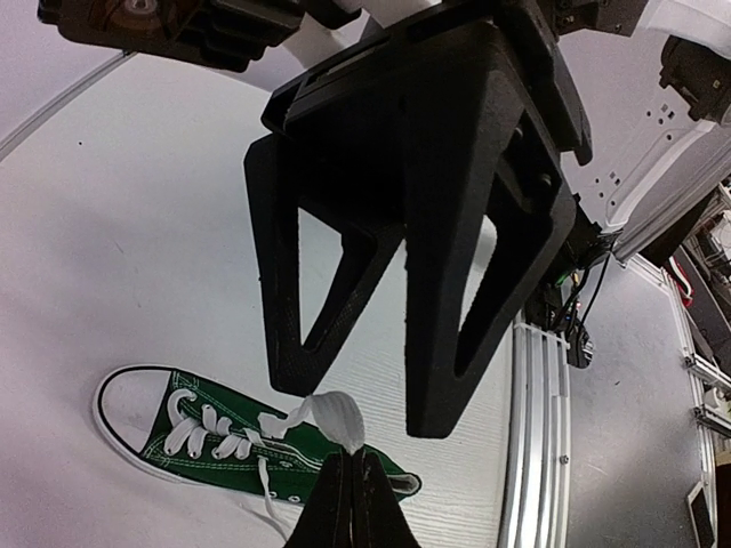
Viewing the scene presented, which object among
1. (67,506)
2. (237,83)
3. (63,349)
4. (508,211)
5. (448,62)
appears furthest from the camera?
(237,83)

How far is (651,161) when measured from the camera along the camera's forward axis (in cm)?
33.3

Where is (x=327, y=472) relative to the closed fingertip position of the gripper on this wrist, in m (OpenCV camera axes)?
(-0.007, -0.006, -0.015)

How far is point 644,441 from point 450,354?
61.0 centimetres

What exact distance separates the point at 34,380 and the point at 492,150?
14.85 inches

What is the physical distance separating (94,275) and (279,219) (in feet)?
1.04

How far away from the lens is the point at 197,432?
0.25m

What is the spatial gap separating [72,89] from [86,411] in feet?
1.58

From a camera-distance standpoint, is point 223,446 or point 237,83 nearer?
point 223,446

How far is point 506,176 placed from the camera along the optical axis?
3.86 inches

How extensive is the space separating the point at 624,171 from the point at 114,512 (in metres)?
0.61

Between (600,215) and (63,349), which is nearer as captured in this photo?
(63,349)

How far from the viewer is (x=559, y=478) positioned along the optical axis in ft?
1.19

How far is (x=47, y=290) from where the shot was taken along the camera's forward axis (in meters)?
0.29

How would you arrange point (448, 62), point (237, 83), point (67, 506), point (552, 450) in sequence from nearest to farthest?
1. point (448, 62)
2. point (67, 506)
3. point (552, 450)
4. point (237, 83)

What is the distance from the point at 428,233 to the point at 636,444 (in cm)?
60.5

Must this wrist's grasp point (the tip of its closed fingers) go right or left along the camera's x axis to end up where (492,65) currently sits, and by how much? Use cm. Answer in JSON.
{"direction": "right", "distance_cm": 2.9}

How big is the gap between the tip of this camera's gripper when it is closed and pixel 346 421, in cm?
1.2

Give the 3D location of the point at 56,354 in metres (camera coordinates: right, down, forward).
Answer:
(-0.268, 0.078, 0.271)

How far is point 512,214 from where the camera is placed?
10.6 cm

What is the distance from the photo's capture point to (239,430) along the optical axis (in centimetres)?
26.2

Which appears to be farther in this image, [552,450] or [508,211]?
[552,450]

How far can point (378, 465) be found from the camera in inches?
3.21

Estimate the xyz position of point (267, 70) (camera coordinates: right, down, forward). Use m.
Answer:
(-0.146, -0.326, 0.578)

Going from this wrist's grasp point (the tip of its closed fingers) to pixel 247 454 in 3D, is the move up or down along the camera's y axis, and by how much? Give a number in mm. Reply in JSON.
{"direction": "down", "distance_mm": 81}

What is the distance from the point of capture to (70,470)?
226 mm

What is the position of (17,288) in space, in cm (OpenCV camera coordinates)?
(-33.3, 2.1, 28.2)
